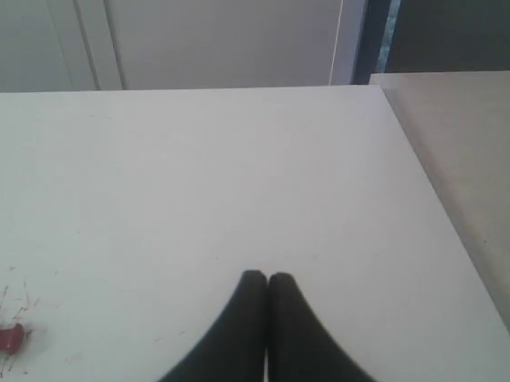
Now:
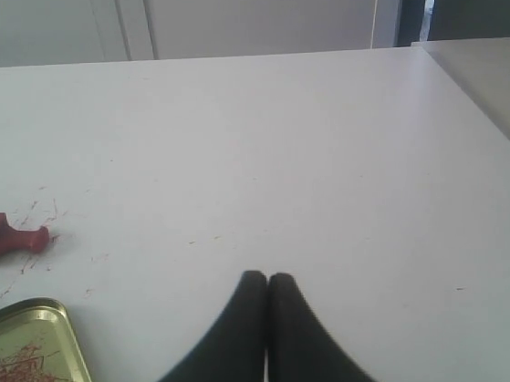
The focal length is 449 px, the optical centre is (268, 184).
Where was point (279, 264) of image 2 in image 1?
hidden
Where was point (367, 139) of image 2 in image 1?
[323, 209]
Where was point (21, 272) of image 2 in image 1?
[0, 375]
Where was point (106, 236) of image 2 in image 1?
[78, 331]
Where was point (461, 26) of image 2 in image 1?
[419, 46]
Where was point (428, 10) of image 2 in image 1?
[388, 30]
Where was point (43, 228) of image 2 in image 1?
[17, 325]
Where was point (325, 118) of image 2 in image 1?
[284, 178]
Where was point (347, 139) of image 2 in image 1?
[304, 207]
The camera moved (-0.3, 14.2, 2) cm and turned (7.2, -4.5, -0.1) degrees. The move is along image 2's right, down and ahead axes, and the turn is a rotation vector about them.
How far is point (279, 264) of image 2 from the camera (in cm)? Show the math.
In image 1: hidden, so can't triangulate
Depth: about 34.8 cm
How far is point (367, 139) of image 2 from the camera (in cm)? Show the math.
In image 1: (323, 209)
Lens distortion: small
Corrected for the turn = (323, 209) rotated by (-7.2, 4.5, 0.1) degrees = (360, 267)
Disparity in y = 267 - 139 = 128 px
Pixels from centre = 267 - 184 = 83 px
Depth = (focal length * move down - pixels from centre * move ahead) / disparity = (449 * 14.2 - 83 * 2) / 128 = (6375.8 - 166) / 128 = 6209.8 / 128 = 48.5 cm
